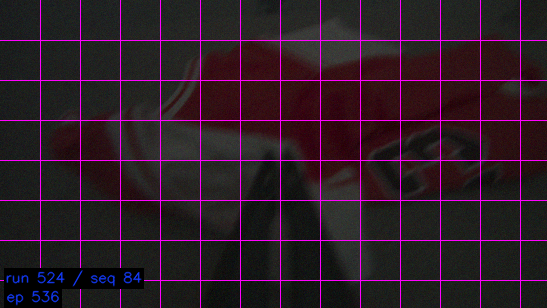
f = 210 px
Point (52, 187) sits 14.4 cm from the camera.
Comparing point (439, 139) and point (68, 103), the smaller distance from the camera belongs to point (439, 139).
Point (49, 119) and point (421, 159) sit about 30.9 cm from each other.
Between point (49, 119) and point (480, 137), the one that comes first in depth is point (480, 137).
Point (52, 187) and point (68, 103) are 9.0 cm apart.
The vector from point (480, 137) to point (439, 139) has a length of 2.8 cm.
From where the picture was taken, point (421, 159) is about 14.5 cm away.
